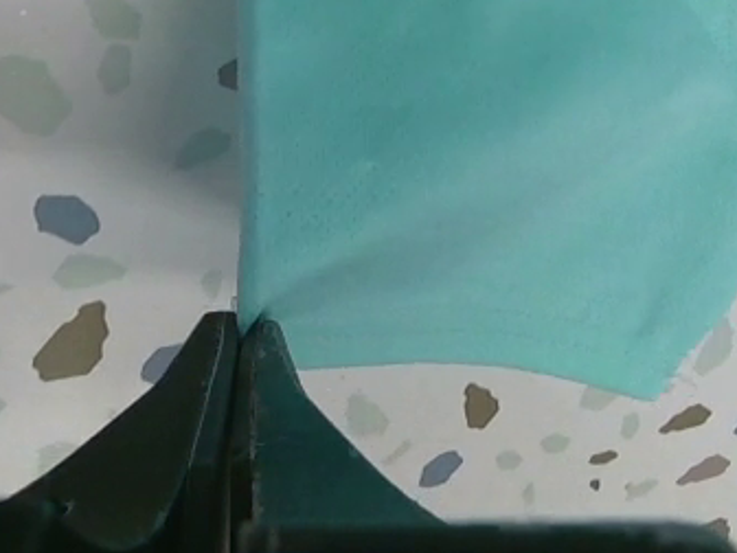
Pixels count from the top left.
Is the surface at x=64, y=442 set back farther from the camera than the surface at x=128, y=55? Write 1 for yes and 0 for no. 1
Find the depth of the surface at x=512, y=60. approximately 0.203 m
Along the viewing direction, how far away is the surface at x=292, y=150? approximately 0.197 m
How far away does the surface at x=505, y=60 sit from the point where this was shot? approximately 0.203 m
